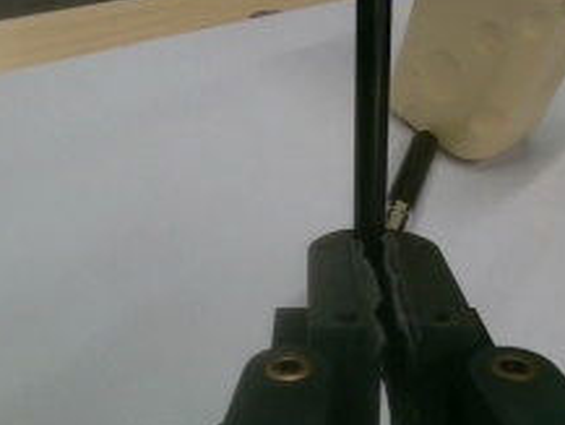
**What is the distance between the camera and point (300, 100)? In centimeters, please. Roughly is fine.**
36 cm

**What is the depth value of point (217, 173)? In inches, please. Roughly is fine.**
12 in

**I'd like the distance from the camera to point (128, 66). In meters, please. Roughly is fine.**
0.36 m

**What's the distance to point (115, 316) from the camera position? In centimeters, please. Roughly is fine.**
23 cm

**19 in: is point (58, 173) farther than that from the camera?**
no

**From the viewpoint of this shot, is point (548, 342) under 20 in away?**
yes

